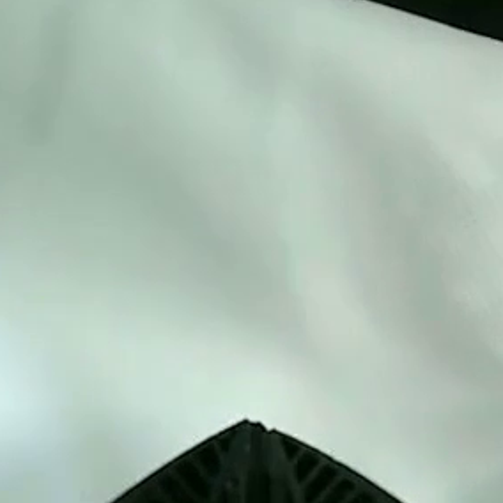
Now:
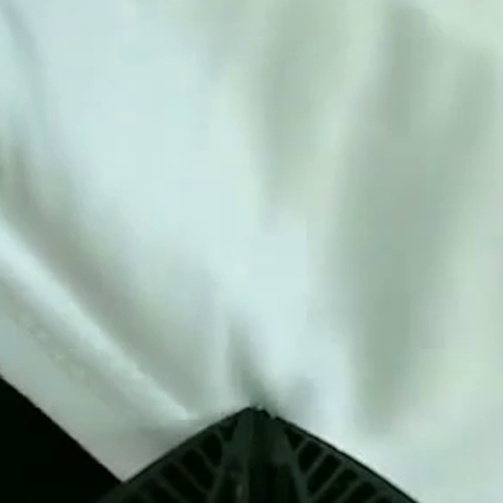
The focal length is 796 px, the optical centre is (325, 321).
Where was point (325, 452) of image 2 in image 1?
moved
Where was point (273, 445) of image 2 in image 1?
moved
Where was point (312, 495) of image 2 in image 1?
on the gripper
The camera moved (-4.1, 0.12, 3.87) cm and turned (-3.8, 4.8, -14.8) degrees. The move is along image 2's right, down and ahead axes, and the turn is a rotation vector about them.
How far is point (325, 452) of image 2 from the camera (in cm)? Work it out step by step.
Match in image 1: it moved, so can't triangulate
Estimated depth ≈ 12.1 cm
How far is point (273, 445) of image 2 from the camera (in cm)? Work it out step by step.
Match in image 1: it moved, so can't triangulate
Estimated depth ≈ 12.7 cm
